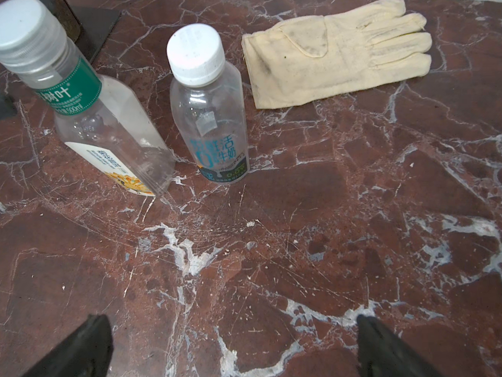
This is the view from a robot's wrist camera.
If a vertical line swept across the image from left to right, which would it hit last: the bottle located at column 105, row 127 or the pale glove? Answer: the pale glove
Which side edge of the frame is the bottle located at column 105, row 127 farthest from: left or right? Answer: right
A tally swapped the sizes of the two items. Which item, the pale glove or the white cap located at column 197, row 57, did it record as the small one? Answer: the pale glove
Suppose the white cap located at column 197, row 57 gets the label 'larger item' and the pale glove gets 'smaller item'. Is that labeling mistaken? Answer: yes
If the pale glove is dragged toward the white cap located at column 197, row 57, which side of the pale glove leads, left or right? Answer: left
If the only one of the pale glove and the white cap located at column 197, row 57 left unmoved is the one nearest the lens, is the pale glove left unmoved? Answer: no
